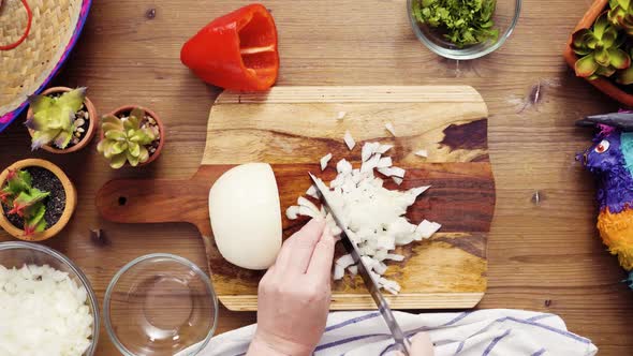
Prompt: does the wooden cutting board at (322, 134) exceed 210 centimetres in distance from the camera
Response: no

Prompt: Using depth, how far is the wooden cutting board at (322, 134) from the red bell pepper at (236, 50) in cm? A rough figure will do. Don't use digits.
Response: twelve centimetres

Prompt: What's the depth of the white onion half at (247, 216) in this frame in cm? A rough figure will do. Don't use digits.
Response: eighty-seven centimetres

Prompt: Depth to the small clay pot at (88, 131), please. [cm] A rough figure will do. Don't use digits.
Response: eighty-nine centimetres

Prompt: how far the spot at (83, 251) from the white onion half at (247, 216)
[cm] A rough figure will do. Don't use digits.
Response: nineteen centimetres

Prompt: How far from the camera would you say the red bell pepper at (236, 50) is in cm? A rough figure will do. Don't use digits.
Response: eighty-eight centimetres

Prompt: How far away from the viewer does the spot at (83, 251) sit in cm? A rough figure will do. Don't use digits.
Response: ninety-four centimetres

